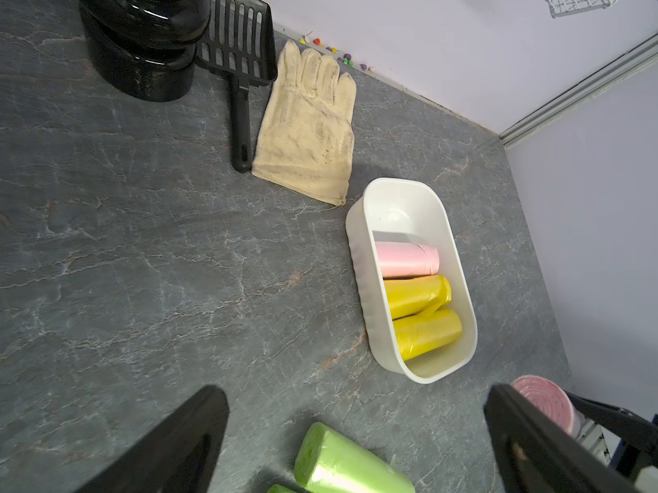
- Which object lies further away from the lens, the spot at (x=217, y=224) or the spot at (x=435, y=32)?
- The spot at (x=435, y=32)
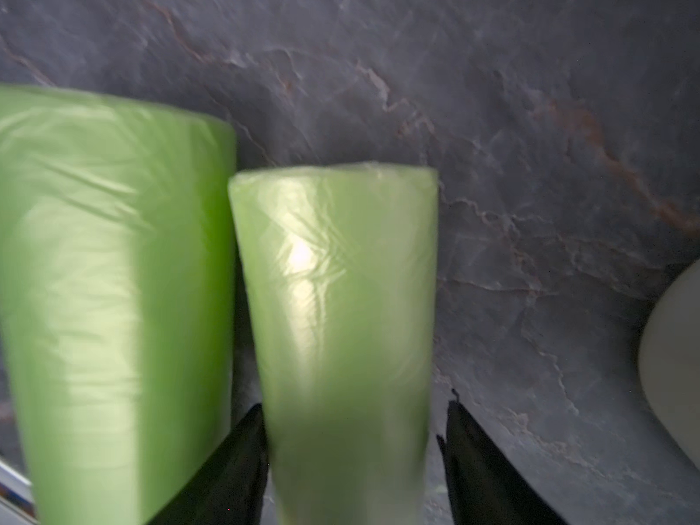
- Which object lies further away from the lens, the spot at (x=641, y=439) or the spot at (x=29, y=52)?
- The spot at (x=641, y=439)
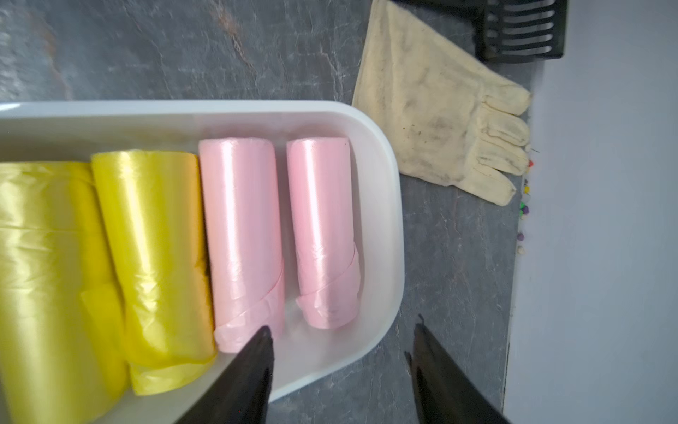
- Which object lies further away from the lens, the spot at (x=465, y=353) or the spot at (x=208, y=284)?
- The spot at (x=465, y=353)
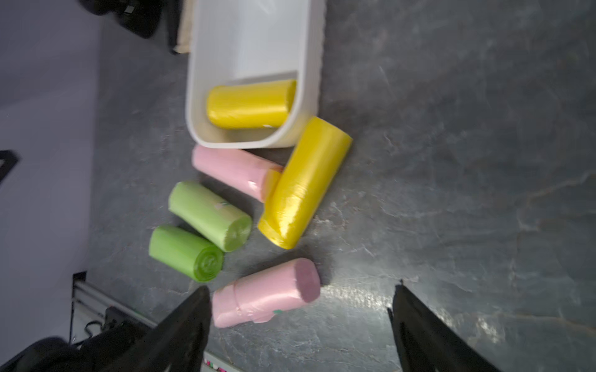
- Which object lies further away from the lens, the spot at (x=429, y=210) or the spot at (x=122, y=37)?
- The spot at (x=122, y=37)
